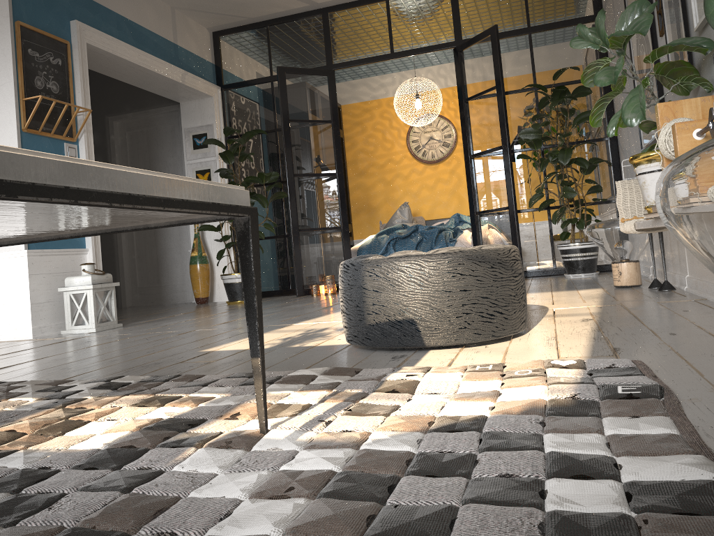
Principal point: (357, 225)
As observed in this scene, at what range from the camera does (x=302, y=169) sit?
622cm

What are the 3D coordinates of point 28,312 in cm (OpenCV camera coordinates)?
(-219, 58, 412)

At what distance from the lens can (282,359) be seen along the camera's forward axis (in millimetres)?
2272

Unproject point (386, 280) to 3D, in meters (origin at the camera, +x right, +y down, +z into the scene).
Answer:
(0.10, 0.19, 2.17)

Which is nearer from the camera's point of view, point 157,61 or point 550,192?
point 550,192

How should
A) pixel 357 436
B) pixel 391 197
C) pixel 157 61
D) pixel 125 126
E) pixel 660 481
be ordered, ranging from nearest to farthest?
pixel 660 481, pixel 357 436, pixel 157 61, pixel 125 126, pixel 391 197

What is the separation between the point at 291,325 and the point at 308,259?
2730 mm

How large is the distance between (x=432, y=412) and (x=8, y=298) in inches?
152

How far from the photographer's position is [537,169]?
17.4 feet

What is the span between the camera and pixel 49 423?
1465mm

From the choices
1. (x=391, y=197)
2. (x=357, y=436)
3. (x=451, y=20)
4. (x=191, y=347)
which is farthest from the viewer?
(x=391, y=197)

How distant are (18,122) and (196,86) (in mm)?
2431

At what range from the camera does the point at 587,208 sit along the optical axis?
5271mm

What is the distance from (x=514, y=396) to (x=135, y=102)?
693 cm

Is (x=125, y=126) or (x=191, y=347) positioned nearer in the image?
(x=191, y=347)

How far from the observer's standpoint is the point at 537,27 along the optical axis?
19.3 feet

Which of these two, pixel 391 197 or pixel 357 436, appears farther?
pixel 391 197

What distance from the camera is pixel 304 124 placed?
6.27 m

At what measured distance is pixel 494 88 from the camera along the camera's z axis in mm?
5633

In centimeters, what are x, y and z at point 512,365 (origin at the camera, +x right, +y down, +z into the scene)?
(42, 37, 165)

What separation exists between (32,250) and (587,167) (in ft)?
14.1

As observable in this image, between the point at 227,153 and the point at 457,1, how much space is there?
2.73 m

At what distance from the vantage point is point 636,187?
339 centimetres
